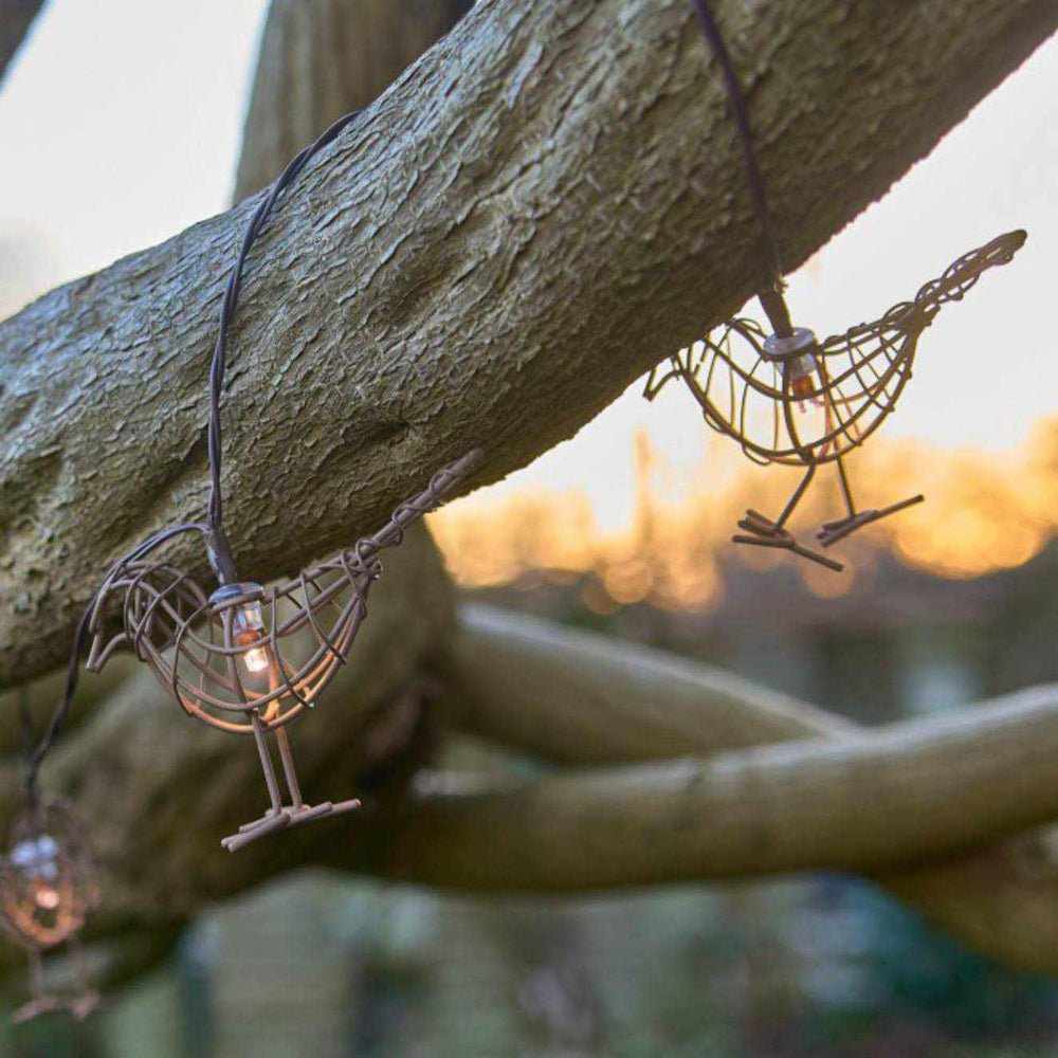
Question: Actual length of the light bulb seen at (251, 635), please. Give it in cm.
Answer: Approx. 1.7 cm

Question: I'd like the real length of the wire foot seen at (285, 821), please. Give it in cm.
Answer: Approx. 3.6 cm

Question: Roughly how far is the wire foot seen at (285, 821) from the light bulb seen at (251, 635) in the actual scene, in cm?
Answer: Approx. 4.9 cm

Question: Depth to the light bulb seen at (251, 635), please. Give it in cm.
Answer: Approx. 52.7 cm

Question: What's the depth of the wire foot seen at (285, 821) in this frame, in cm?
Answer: Approx. 51.2 cm

